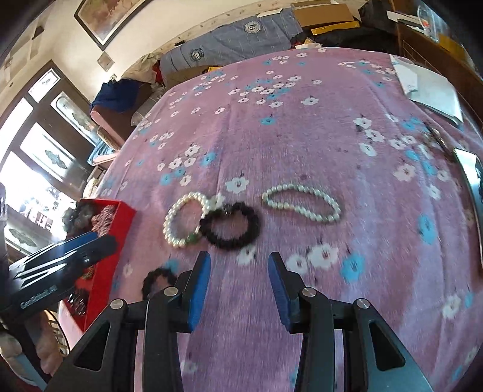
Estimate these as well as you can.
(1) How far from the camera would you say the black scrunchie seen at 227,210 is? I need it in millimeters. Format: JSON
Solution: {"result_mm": 195}
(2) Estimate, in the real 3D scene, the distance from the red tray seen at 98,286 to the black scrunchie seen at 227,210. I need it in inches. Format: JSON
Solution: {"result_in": 8.9}
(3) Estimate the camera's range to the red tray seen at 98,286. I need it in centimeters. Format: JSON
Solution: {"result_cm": 19.7}
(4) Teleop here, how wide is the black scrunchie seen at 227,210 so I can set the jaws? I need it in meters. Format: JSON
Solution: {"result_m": 0.057}
